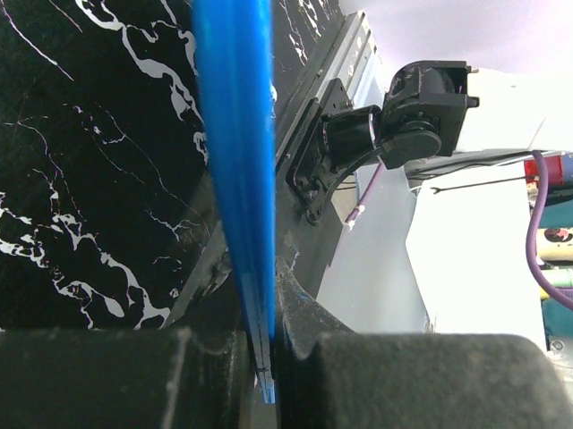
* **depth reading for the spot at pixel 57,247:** 180mm.
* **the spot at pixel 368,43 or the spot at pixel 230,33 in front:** The spot at pixel 230,33.
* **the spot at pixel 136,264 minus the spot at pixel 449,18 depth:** -368mm.
